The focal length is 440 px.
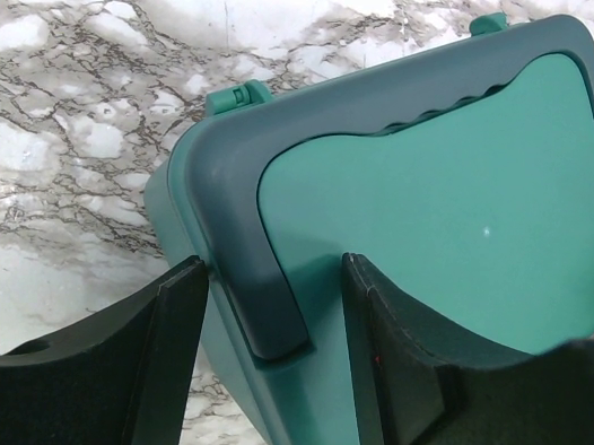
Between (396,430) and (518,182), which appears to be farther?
(518,182)

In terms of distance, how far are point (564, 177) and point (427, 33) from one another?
0.215 meters

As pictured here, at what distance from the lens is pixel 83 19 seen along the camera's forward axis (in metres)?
0.254

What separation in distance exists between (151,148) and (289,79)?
108 mm

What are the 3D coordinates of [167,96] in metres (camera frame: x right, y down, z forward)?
(-0.081, -0.079, 0.274)

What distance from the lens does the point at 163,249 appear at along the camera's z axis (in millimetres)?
262

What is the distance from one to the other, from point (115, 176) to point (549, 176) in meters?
0.230

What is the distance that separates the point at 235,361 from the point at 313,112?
91mm

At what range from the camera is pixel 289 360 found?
14.4cm

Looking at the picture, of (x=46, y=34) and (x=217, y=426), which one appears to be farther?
(x=217, y=426)

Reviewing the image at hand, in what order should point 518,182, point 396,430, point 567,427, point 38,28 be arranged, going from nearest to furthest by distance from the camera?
1. point 567,427
2. point 396,430
3. point 518,182
4. point 38,28

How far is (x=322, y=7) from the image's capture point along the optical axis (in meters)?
0.321

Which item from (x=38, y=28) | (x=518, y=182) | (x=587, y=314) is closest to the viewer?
(x=518, y=182)

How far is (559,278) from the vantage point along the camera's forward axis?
198 millimetres

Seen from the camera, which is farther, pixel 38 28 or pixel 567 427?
pixel 38 28

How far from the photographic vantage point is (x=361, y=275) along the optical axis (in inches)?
4.76

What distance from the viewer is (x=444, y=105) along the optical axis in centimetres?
16.8

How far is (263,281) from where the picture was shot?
138 millimetres

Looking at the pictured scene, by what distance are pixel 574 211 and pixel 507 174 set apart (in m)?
0.047

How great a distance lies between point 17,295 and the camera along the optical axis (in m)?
0.241

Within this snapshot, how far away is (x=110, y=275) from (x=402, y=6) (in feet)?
0.981

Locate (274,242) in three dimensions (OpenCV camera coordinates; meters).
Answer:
(-0.007, 0.006, 0.139)

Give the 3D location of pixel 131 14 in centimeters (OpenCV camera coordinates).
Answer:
(-10.1, -12.8, 26.5)
